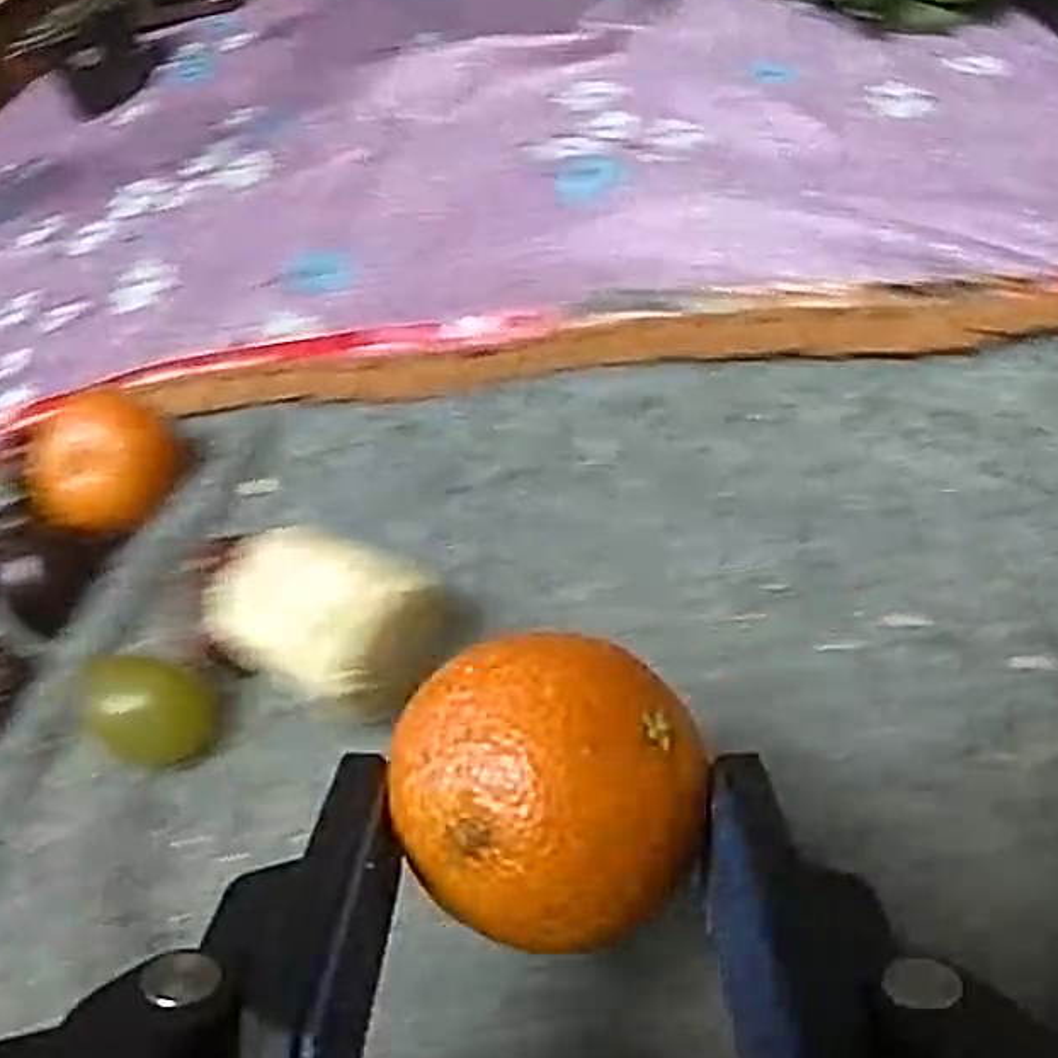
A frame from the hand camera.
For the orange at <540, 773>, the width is 0.034 m.
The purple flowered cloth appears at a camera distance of 0.361 m.
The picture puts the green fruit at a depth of 0.188 m.
